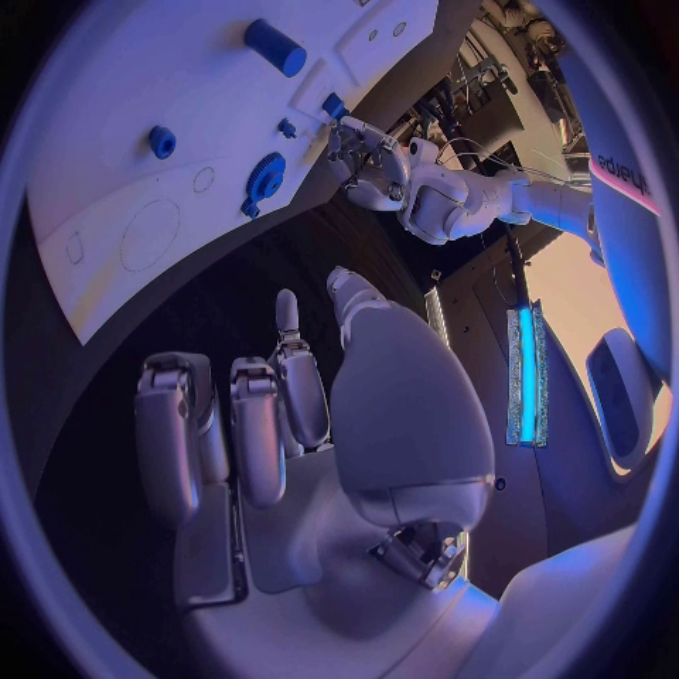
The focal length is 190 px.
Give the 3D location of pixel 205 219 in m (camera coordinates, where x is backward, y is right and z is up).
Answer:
(-0.170, -0.145, 0.108)

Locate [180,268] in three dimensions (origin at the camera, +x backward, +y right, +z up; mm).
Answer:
(-204, -211, 78)

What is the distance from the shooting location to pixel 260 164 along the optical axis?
0.180 meters

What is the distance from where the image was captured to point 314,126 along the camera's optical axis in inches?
8.00

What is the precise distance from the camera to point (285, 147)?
195 mm

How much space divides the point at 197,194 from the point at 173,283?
13.0cm

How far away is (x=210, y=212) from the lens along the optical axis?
0.553 ft

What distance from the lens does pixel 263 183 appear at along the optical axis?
199 mm

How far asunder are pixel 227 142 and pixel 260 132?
51mm

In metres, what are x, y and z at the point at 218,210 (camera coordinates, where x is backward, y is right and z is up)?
(-0.179, -0.135, 0.120)

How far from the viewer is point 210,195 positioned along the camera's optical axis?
0.149m

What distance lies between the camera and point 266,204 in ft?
0.927

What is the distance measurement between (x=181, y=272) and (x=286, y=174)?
199mm

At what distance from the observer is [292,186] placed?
310 mm

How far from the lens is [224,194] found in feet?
0.550
